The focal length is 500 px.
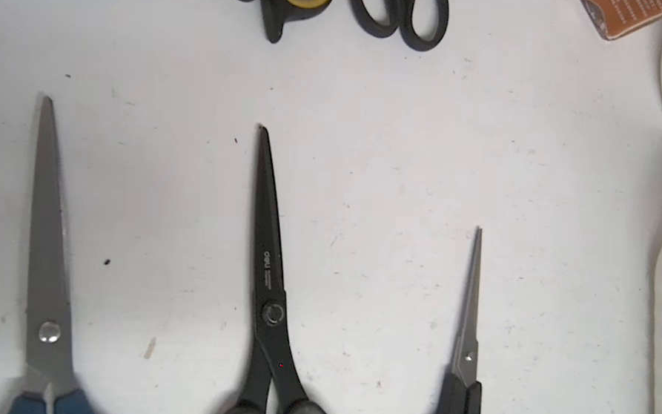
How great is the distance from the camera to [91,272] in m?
0.177

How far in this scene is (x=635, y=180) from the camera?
1.155ft

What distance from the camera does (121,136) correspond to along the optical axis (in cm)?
19.1

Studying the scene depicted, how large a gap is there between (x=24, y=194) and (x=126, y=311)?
0.054 metres

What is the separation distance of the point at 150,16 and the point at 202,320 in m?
0.118

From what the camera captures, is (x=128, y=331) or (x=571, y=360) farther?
(x=571, y=360)

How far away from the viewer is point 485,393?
10.32 inches

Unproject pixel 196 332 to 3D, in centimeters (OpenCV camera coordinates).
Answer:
(-5.5, 4.7, 19.3)

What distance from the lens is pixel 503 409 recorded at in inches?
10.48

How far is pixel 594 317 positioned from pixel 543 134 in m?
0.107

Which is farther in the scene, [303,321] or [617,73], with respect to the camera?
[617,73]

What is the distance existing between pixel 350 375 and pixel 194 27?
0.521ft

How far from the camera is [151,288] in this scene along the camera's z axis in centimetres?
18.7

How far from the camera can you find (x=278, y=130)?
226 mm

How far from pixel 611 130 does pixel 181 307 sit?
11.63 inches

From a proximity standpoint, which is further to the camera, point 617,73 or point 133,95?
point 617,73

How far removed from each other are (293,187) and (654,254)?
0.861ft

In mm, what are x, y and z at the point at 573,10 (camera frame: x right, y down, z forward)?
(151, -115, 345)

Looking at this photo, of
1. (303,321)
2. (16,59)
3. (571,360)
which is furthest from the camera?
(571,360)

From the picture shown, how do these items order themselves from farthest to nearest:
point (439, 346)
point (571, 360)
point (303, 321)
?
1. point (571, 360)
2. point (439, 346)
3. point (303, 321)

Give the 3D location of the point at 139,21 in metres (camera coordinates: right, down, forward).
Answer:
(-0.079, -0.070, 0.202)

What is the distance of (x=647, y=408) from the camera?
1.065ft

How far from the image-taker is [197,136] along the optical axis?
206 mm
